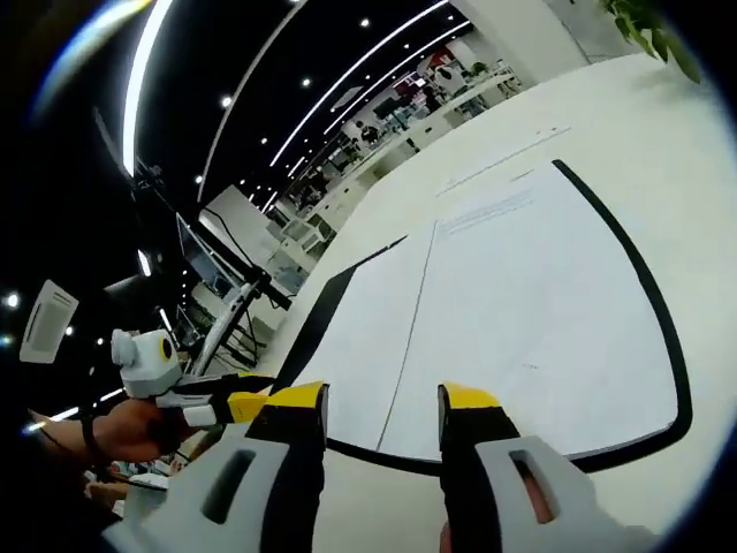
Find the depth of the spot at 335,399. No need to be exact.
About 23 centimeters.
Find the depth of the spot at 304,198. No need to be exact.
About 490 centimeters.
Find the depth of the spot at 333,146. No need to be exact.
About 503 centimeters.
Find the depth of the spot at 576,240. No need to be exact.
About 14 centimeters.
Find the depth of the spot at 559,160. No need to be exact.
About 22 centimeters.
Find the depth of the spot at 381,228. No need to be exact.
About 52 centimeters.
